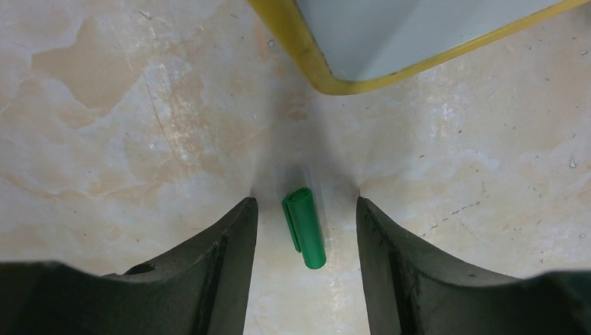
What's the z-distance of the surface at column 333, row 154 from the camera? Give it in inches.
5.6 inches
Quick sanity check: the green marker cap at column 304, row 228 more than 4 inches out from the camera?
yep
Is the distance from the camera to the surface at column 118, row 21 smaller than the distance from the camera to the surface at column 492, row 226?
yep
